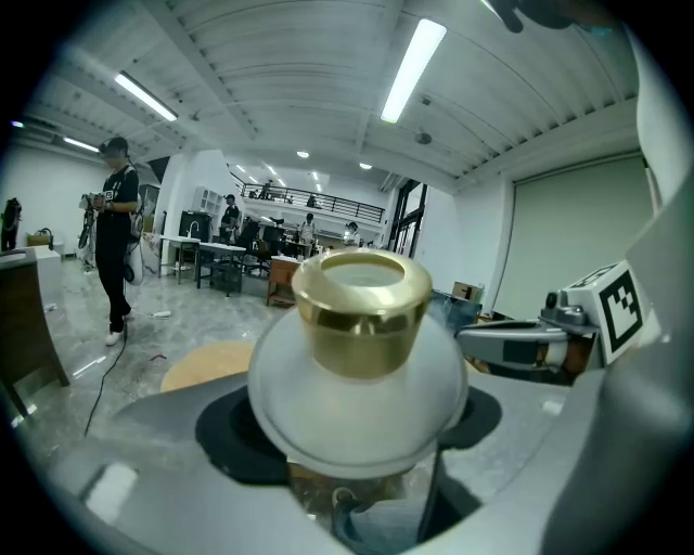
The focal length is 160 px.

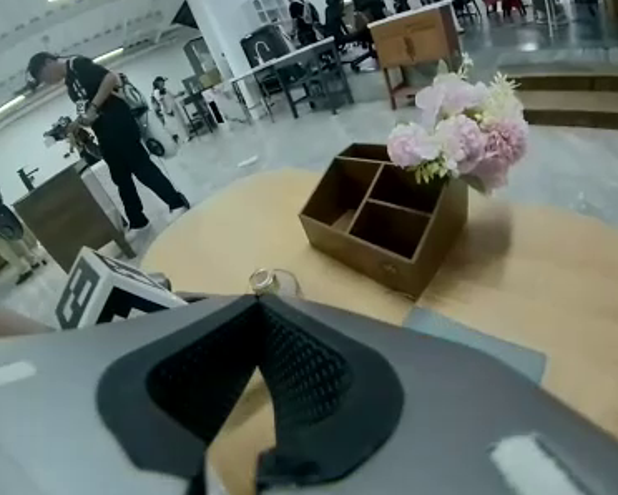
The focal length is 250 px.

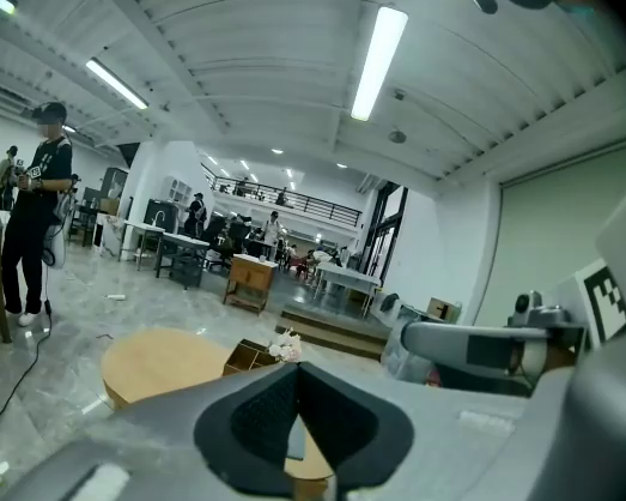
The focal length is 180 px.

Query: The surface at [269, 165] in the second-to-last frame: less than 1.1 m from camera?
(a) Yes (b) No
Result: b
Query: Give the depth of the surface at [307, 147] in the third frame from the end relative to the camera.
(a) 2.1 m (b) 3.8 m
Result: a
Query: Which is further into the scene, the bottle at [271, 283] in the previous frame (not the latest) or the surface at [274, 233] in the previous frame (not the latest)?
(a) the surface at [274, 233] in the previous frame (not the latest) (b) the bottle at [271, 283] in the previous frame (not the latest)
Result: a
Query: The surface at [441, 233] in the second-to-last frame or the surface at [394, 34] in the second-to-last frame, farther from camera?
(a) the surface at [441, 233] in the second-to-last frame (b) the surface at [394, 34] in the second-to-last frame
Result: b
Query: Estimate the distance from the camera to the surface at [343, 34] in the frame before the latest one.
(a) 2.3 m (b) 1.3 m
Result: a
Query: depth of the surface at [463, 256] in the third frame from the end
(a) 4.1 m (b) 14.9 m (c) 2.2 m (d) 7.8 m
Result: c
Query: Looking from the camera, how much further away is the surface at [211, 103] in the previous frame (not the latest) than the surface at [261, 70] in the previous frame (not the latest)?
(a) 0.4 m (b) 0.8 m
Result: b
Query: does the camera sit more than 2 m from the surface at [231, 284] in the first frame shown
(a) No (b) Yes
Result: b
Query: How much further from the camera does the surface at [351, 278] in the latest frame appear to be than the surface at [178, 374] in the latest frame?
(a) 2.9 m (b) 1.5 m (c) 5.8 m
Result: a
